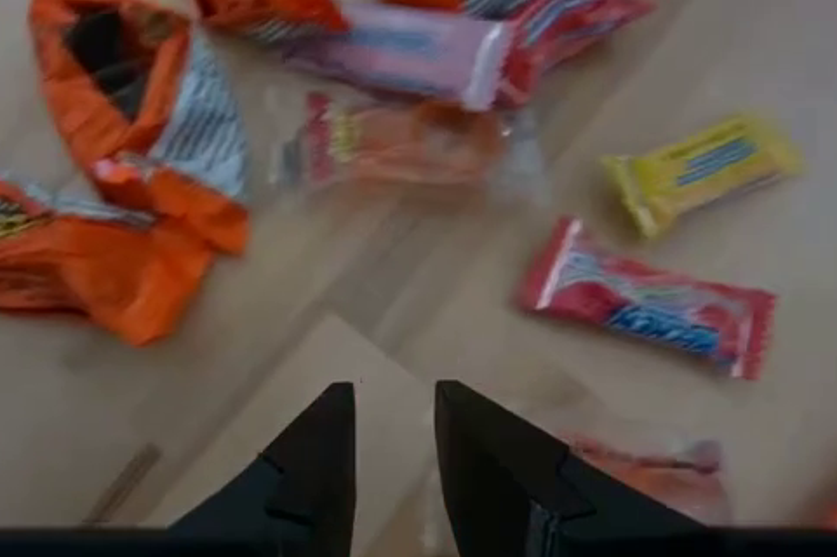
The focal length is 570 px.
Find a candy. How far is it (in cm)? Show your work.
Location: (585, 286)
Edges: (536, 259), (767, 334)
Size in the image = √((767 - 536)² + (334 - 259)²) = 243 px
Physical size ≈ 6.1 cm
Depth = focal length · physical size / size in the image = 570 · 6.1 / 243 = 14.3 cm
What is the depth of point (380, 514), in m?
0.13
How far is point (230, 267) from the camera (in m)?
0.14
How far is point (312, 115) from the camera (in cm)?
14.2
